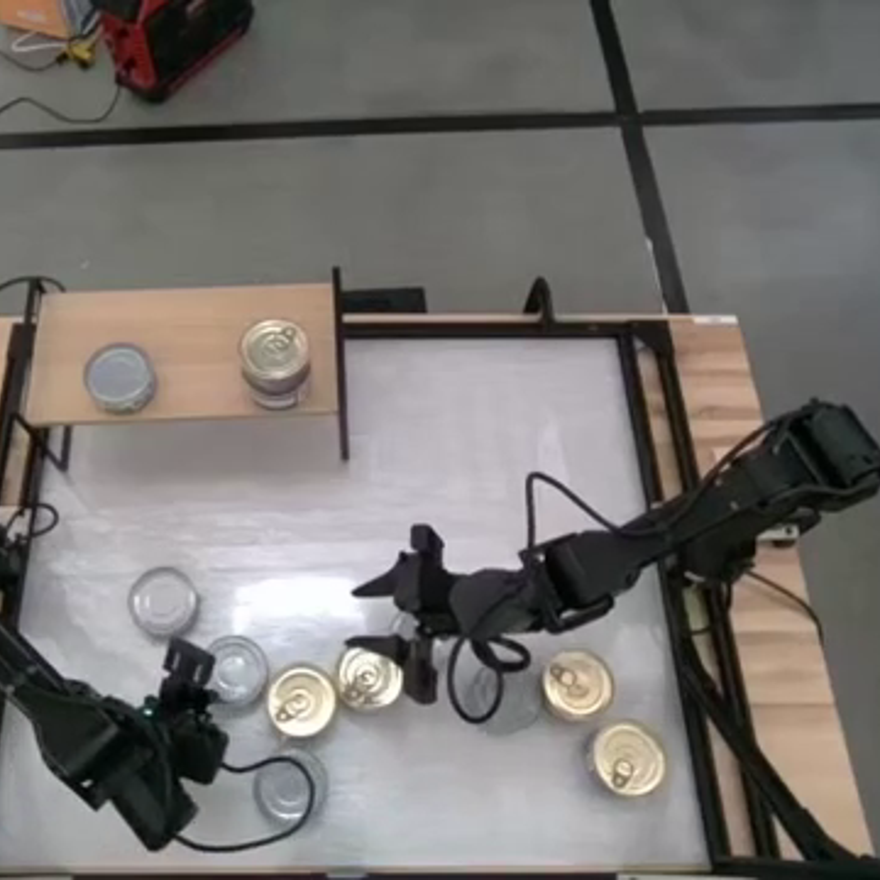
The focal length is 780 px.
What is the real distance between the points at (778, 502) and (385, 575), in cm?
38.6
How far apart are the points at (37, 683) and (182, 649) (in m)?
0.20
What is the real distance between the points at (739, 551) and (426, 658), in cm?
39.3
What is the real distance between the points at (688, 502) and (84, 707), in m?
0.56
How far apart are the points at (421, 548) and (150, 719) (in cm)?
33.3
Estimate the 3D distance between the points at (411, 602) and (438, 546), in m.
0.12
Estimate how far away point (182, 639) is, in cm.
86.0
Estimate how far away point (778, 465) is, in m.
0.66
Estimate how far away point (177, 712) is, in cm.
84.1
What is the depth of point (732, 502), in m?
0.67
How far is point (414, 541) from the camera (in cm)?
83.8
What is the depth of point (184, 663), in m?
0.84
